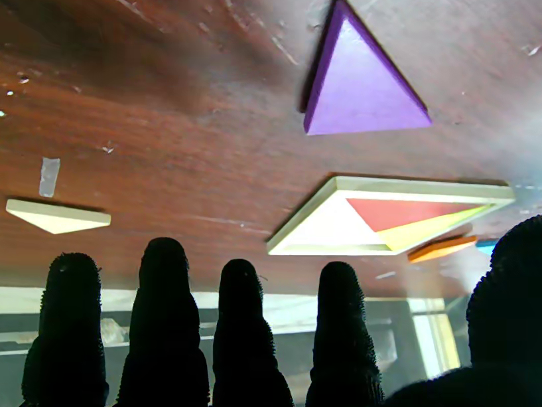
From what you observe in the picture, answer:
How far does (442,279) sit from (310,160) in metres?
0.610

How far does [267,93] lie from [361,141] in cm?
7.5

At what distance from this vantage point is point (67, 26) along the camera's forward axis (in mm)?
123

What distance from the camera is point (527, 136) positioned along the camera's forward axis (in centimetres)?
23.3

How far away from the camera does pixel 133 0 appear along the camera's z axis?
117mm

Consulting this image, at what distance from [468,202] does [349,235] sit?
0.104 m

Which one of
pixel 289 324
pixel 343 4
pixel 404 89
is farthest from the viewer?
pixel 289 324

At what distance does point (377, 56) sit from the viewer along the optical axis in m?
0.144

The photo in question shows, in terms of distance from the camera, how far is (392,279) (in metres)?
0.700

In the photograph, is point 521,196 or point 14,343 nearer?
point 521,196

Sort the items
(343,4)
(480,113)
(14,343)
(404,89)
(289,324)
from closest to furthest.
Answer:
(343,4)
(404,89)
(480,113)
(14,343)
(289,324)

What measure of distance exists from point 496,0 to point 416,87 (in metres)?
0.047

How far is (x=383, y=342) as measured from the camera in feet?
3.042

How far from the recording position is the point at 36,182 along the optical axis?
22.4 cm

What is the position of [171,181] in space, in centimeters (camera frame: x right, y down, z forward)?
(-6.7, -1.5, 24.1)

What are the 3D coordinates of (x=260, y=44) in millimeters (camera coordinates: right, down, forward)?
(-4, -62, 142)

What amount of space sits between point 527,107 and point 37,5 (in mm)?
233

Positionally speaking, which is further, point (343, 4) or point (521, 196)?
point (521, 196)

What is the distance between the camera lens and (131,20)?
125 mm

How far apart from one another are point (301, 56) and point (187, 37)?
0.047m

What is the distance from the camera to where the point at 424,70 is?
0.166 meters

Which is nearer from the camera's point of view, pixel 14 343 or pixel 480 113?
pixel 480 113

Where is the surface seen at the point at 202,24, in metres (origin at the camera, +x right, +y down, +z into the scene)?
(-0.025, -0.065, 0.130)
